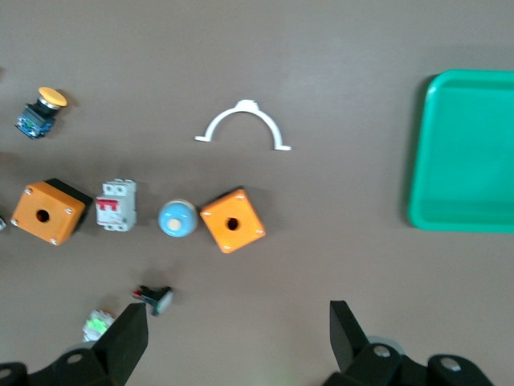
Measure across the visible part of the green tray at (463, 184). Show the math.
Actual size ≈ 26.6 cm
Edge pixels: (461, 70), (461, 231)
Apparent size = 231 - 70 = 161 px
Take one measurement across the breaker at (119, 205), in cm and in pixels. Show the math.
Actual size ≈ 6.6 cm
Edge pixels: (95, 205), (135, 205)
Apparent size = 135 - 95 = 40 px
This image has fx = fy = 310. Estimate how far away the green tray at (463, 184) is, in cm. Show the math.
Depth = focal length * actual size / apparent size = 310 * 26.6 / 161 = 51.2 cm
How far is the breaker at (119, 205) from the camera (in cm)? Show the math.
Depth = focal length * actual size / apparent size = 310 * 6.6 / 40 = 51.1 cm
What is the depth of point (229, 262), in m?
0.574
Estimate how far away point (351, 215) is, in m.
0.558
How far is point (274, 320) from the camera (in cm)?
60.6
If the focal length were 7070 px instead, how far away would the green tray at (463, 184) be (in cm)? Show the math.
Depth = focal length * actual size / apparent size = 7070 * 26.6 / 161 = 1168.1 cm
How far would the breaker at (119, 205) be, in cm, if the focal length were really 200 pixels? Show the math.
Depth = focal length * actual size / apparent size = 200 * 6.6 / 40 = 33.0 cm
